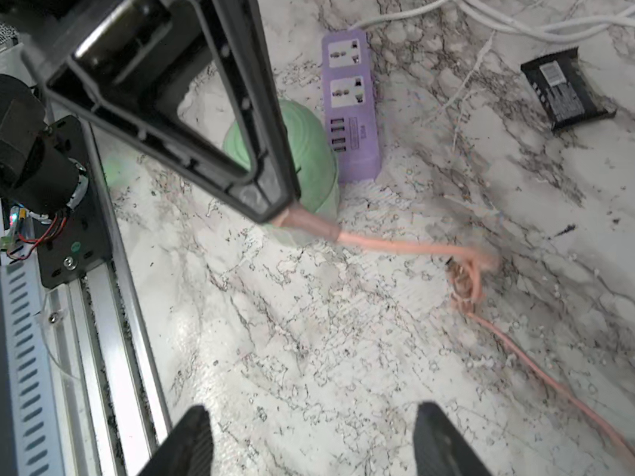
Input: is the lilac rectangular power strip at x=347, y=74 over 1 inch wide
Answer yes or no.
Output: yes
